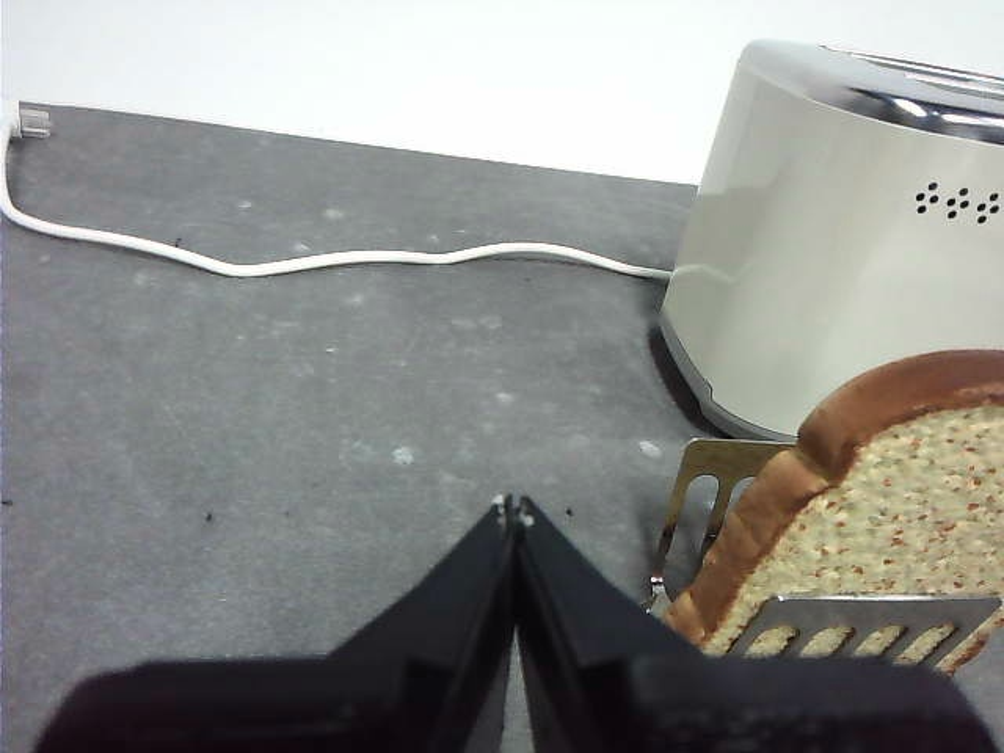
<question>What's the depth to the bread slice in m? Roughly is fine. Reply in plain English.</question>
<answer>By my estimate, the bread slice is 0.17 meters from the camera.</answer>
